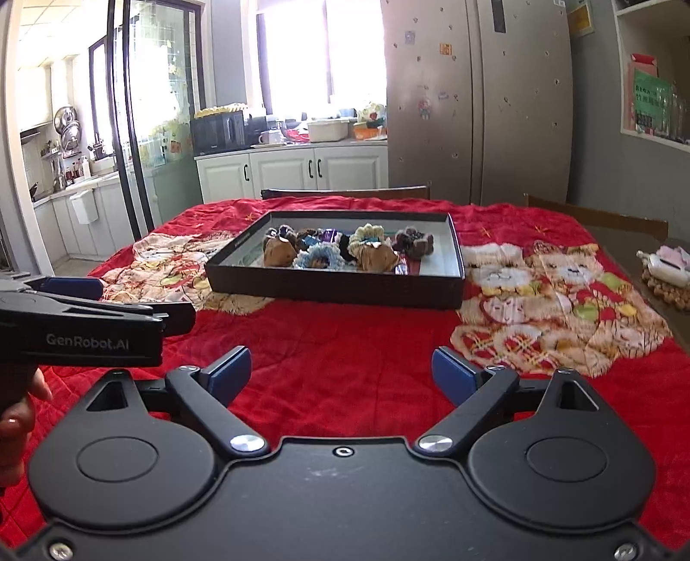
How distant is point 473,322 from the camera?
31.9 cm

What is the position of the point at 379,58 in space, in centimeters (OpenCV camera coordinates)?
(25.3, -147.5, 187.6)

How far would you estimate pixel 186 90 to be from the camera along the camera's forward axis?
1.970 metres

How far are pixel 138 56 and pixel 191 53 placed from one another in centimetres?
49.0

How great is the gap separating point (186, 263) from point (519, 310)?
1.627ft

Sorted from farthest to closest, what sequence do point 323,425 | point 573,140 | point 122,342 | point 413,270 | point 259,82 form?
point 259,82 > point 573,140 > point 413,270 > point 323,425 > point 122,342

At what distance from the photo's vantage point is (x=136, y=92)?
151.0cm

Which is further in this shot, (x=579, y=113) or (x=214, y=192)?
(x=214, y=192)

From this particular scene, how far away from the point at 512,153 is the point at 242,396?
1487mm

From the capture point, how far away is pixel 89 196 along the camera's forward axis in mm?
2158

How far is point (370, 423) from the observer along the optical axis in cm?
22.2

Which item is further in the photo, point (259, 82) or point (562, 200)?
point (259, 82)

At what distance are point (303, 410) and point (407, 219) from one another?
376 mm

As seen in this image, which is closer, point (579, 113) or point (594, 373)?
point (594, 373)

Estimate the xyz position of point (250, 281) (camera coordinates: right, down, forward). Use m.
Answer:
(-0.113, 0.013, 0.385)

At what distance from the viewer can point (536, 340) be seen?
0.906ft

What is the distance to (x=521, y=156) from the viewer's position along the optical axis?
1.259 m

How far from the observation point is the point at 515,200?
1353mm

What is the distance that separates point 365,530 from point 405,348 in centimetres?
26.7

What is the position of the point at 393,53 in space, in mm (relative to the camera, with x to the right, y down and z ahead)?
(224, -970, 1183)

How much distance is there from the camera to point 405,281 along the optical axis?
33.6 cm

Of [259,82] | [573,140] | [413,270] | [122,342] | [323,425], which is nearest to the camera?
[122,342]

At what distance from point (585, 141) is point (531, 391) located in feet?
5.356
